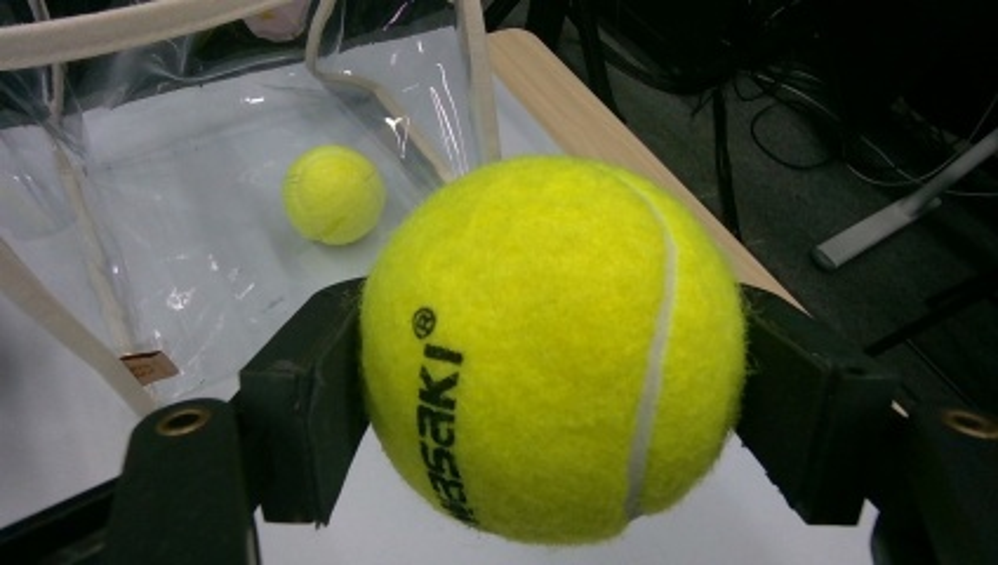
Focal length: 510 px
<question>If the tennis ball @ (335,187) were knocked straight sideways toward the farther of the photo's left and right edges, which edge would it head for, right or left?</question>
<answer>Right.</answer>
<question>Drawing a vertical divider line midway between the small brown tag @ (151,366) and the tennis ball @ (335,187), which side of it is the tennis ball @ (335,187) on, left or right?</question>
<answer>Right.</answer>
